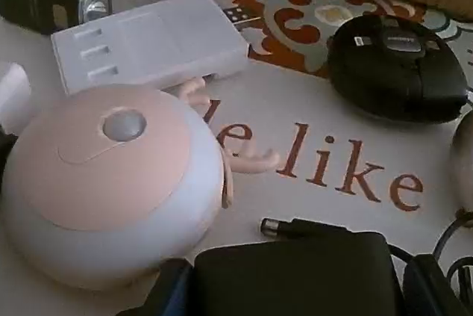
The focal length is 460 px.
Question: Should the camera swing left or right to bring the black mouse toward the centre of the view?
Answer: Right

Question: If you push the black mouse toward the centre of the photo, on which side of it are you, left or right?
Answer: Right

